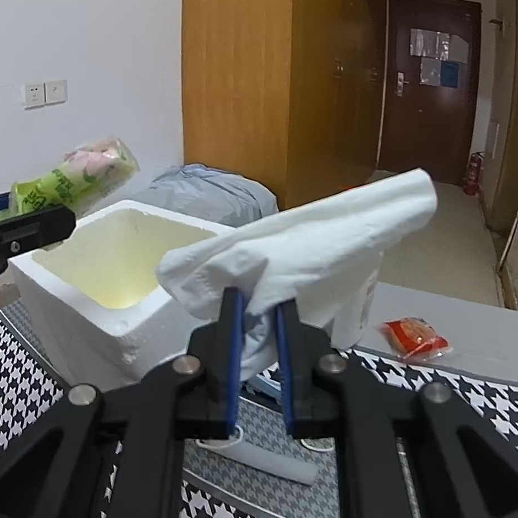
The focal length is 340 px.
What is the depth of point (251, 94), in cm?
146.3
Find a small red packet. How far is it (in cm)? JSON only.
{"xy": [411, 337], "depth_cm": 37.3}
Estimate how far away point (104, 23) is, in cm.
112.8
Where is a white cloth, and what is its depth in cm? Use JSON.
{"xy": [314, 253], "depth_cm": 11.4}
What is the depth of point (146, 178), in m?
1.569
